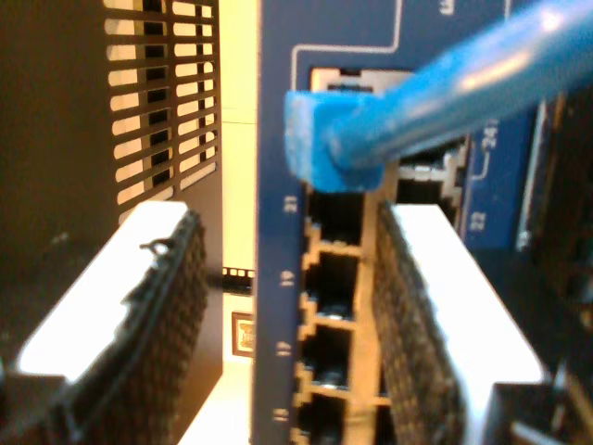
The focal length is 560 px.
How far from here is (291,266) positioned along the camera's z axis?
10.1 cm

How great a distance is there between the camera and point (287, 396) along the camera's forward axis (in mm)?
109

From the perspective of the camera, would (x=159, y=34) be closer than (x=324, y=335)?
No

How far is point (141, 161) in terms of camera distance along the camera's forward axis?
0.367 m

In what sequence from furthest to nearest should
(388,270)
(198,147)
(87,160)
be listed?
(198,147), (87,160), (388,270)

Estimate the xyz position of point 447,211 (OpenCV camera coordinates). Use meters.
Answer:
(0.024, -0.001, 0.094)

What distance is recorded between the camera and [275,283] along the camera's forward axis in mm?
103

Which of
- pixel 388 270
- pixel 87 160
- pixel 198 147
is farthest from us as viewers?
pixel 198 147

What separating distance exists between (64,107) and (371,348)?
240 mm

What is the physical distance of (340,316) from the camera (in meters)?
0.102

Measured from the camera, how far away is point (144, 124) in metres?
0.367

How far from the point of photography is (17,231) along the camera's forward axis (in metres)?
0.260

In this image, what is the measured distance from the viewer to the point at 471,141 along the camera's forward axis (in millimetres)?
89

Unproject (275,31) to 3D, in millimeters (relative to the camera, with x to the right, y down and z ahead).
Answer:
(-4, -31, 91)

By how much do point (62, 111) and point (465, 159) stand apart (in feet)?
0.810

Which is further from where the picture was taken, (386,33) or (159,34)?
(159,34)

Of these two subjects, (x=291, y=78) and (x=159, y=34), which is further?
(x=159, y=34)

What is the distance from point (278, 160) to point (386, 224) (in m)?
0.022

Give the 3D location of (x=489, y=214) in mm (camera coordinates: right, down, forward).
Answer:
(30, -1, 92)

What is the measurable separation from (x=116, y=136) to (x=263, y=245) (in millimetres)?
260

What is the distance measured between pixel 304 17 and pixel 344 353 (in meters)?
0.060

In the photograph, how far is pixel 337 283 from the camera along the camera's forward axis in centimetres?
10.3
